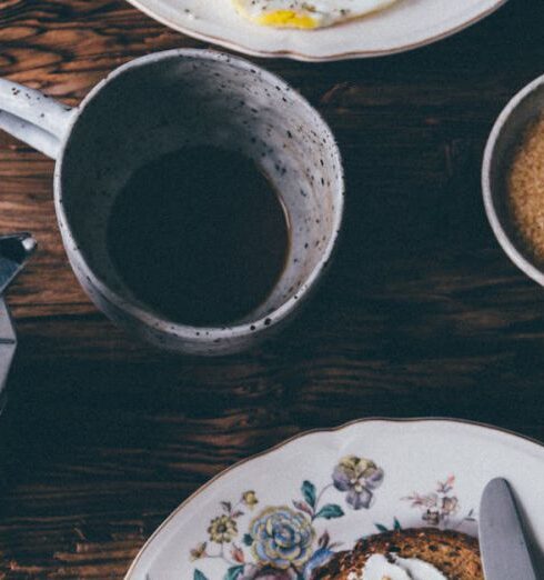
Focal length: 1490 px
(1) Planning a pinch grasp on the butter knife: how wide is it, in meters? Tell me briefly.
Solution: Around 0.017 meters, I'd say.
